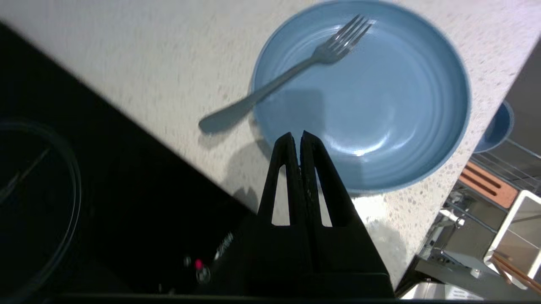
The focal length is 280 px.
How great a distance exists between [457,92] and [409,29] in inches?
2.98

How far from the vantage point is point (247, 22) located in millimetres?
294

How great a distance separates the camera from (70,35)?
322 mm

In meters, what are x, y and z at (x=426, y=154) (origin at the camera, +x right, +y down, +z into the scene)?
(0.134, -0.001, 0.236)

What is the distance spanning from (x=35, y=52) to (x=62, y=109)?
0.304 ft

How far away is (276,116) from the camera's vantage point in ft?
0.848

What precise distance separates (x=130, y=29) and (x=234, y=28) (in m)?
0.122

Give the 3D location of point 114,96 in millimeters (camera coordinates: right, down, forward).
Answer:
(-167, -63, 291)

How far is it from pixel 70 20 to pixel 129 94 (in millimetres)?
141

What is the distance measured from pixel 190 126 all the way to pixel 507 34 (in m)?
0.324

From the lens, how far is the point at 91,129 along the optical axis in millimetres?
286

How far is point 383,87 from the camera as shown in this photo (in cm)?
26.1

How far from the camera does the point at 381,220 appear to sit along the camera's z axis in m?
0.236

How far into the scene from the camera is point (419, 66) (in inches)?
10.27

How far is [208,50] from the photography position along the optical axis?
0.290 meters

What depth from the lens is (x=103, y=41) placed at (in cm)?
31.1

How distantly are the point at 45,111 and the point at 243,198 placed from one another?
0.806 feet

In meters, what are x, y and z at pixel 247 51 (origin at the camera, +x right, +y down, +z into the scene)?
(-0.025, -0.109, 0.286)
